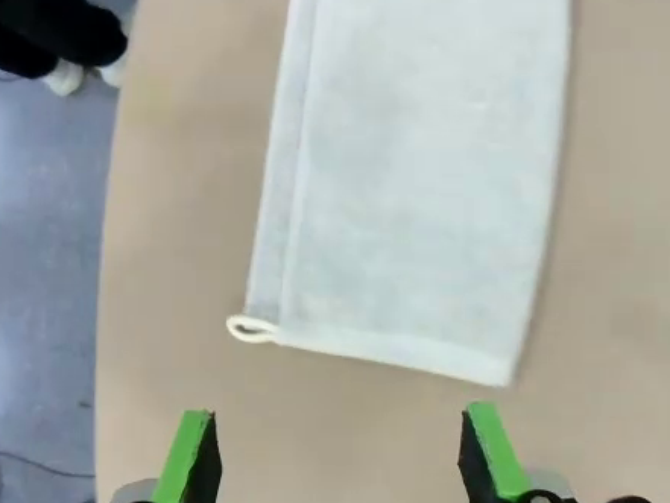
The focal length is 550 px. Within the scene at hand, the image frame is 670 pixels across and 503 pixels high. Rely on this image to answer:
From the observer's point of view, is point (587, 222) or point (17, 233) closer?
point (587, 222)

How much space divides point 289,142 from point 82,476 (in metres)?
1.574

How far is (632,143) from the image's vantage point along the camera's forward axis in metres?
0.317

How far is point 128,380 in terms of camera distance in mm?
413

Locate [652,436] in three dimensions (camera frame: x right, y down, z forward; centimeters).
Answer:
(22.1, 12.6, 32.4)

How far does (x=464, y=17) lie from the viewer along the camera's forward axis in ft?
1.102

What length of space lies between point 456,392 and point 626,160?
0.191 m

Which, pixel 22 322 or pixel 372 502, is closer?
pixel 372 502

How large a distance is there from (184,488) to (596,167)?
312 millimetres

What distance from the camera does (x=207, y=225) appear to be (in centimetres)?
38.8

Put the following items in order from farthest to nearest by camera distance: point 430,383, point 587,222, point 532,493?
point 430,383 > point 587,222 > point 532,493

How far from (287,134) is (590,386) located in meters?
0.265

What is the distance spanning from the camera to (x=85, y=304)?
145.6 centimetres

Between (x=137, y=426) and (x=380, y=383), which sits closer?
(x=380, y=383)

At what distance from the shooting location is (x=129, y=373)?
412 mm

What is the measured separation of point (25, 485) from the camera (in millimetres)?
1575

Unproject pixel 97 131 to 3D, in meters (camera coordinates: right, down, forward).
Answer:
(-0.656, -0.339, 1.415)

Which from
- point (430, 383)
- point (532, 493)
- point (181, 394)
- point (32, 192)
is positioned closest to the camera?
point (532, 493)

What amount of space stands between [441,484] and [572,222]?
200mm

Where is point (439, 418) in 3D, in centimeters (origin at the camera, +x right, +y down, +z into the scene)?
(7.1, 11.3, 35.8)

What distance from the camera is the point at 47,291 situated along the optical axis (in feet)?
4.881

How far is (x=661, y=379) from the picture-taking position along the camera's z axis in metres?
0.321

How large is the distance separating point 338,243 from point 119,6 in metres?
1.375
